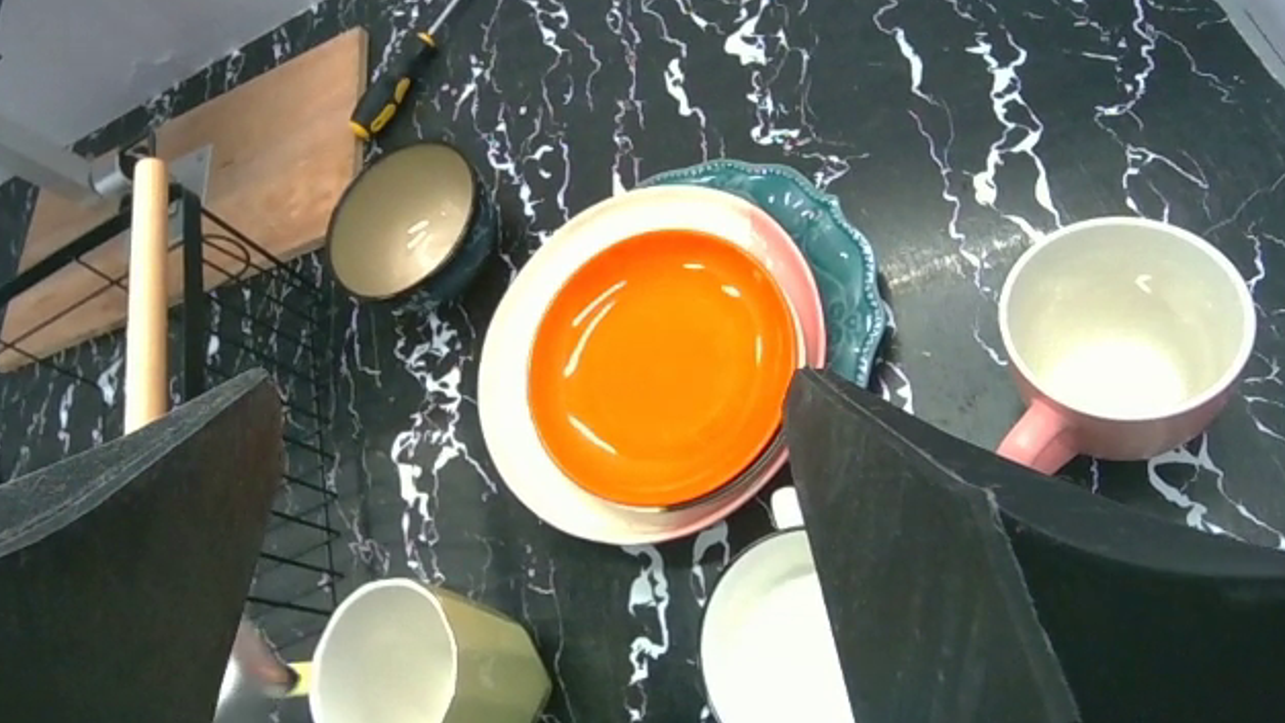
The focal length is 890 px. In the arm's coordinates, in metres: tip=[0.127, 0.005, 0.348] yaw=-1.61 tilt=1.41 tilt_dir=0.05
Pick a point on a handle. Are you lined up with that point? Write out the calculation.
Handle: pixel (1035, 443)
Going straight down, the gripper lands at: (887, 631)
Offset right in the picture ≈ 0.080 m
Offset up in the picture ≈ 0.052 m
Picture right, in the arm's axes = (cos(yaw), sin(yaw)) = (cos(-1.61), sin(-1.61)) = (-0.039, -0.999)
Picture up, in the arm's axes = (-sin(yaw), cos(yaw)) = (0.999, -0.039)
Move = offset right * picture right + offset up * picture up = 0.080 * (-0.039, -0.999) + 0.052 * (0.999, -0.039) = (0.049, -0.082) m
Goal = tip + move = (0.127, 0.005) + (0.049, -0.082) = (0.176, -0.077) m
Length of the move = sqrt(0.049^2 + (-0.082)^2) = 0.096 m
Lined up (within 0.02 m)? 0.096 >= 0.02, so no
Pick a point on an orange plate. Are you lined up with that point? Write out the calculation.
Orange plate: pixel (662, 361)
Going straight down, the gripper lands at: (887, 631)
Offset right in the picture ≈ -0.081 m
Offset up in the picture ≈ 0.138 m
Picture right, in the arm's axes = (cos(yaw), sin(yaw)) = (cos(-1.61), sin(-1.61)) = (-0.039, -0.999)
Picture up, in the arm's axes = (-sin(yaw), cos(yaw)) = (0.999, -0.039)
Move = offset right * picture right + offset up * picture up = -0.081 * (-0.039, -0.999) + 0.138 * (0.999, -0.039) = (0.141, 0.076) m
Goal = tip + move = (0.127, 0.005) + (0.141, 0.076) = (0.268, 0.081) m
Length of the move = sqrt(0.141^2 + 0.076^2) = 0.160 m
Lined up (within 0.02 m)? 0.160 >= 0.02, so no
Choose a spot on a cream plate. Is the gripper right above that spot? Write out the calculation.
Cream plate: pixel (669, 207)
Going straight down, the gripper lands at: (887, 631)
Offset right in the picture ≈ -0.072 m
Offset up in the picture ≈ 0.236 m
Picture right, in the arm's axes = (cos(yaw), sin(yaw)) = (cos(-1.61), sin(-1.61)) = (-0.039, -0.999)
Picture up, in the arm's axes = (-sin(yaw), cos(yaw)) = (0.999, -0.039)
Move = offset right * picture right + offset up * picture up = -0.072 * (-0.039, -0.999) + 0.236 * (0.999, -0.039) = (0.239, 0.063) m
Goal = tip + move = (0.127, 0.005) + (0.239, 0.063) = (0.366, 0.068) m
Length of the move = sqrt(0.239^2 + 0.063^2) = 0.247 m
Lined up (within 0.02 m)? 0.247 >= 0.02, so no
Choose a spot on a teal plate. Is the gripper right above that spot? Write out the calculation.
Teal plate: pixel (802, 207)
Going straight down, the gripper lands at: (887, 631)
Offset right in the picture ≈ 0.000 m
Offset up in the picture ≈ 0.224 m
Picture right, in the arm's axes = (cos(yaw), sin(yaw)) = (cos(-1.61), sin(-1.61)) = (-0.039, -0.999)
Picture up, in the arm's axes = (-sin(yaw), cos(yaw)) = (0.999, -0.039)
Move = offset right * picture right + offset up * picture up = 0.000 * (-0.039, -0.999) + 0.224 * (0.999, -0.039) = (0.224, -0.009) m
Goal = tip + move = (0.127, 0.005) + (0.224, -0.009) = (0.351, -0.004) m
Length of the move = sqrt(0.224^2 + (-0.009)^2) = 0.224 m
Lined up (within 0.02 m)? 0.224 >= 0.02, so no
